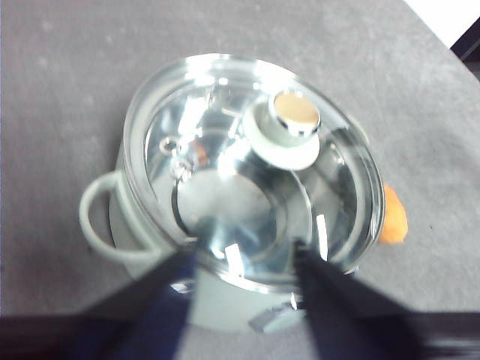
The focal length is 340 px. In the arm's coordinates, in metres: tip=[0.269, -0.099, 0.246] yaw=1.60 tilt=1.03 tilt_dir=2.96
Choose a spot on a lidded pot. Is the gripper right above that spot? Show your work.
Lidded pot: at (225, 300)
Spot straight below the gripper: (163, 359)
Offset right in the picture ≈ 0.029 m
Offset up in the picture ≈ 0.024 m
Picture right, in the arm's axes = (cos(yaw), sin(yaw)) = (cos(1.60), sin(1.60)) = (-0.029, 1.000)
Picture up, in the arm's axes = (-sin(yaw), cos(yaw)) = (-1.000, -0.029)
Move = offset right * picture right + offset up * picture up = 0.029 * (-0.029, 1.000) + 0.024 * (-1.000, -0.029) = (-0.025, 0.028) m
New position = tip + move = (0.269, -0.099) + (-0.025, 0.028) = (0.244, -0.071) m
Distance to move = sqrt((-0.025)^2 + 0.028^2) = 0.038 m
Lined up (within 0.02 m)? 0.038 >= 0.02, so no
